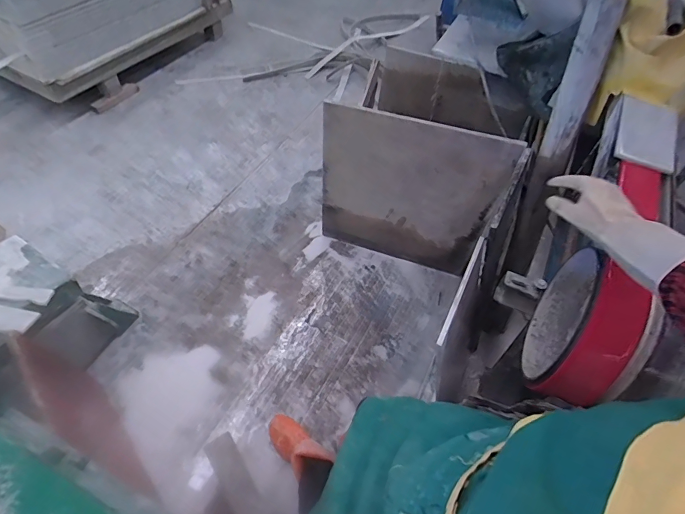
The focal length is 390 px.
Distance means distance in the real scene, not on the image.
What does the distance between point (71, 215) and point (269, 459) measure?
1230 mm

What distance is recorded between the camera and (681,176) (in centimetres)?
101.9

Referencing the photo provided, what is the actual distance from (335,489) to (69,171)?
177.0cm

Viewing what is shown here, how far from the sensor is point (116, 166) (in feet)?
5.685

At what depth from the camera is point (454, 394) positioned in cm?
129.6

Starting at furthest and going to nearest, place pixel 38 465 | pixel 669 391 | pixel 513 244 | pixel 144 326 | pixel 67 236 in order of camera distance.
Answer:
pixel 67 236 > pixel 144 326 > pixel 513 244 > pixel 669 391 > pixel 38 465

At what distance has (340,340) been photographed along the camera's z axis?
1.319m

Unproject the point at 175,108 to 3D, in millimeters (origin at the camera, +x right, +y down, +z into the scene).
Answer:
(-838, -745, 1974)

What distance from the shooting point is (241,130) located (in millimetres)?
1887

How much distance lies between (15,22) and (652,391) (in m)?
2.233

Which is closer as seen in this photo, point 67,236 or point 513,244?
point 513,244

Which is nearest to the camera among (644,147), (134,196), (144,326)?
(644,147)

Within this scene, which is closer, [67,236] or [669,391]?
[669,391]

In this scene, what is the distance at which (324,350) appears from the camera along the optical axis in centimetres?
129.5

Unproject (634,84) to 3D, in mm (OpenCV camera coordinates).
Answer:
(635, -375, 855)

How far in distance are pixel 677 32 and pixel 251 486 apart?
1.413 meters

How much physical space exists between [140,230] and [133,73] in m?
0.989

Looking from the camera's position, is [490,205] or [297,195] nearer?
[490,205]

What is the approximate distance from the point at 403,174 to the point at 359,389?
67.6cm

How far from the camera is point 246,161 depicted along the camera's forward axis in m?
1.790

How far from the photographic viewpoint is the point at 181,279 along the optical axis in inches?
56.01

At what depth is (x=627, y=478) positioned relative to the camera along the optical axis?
0.750 ft

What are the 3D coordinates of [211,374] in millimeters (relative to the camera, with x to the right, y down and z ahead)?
(-414, 371, 1248)
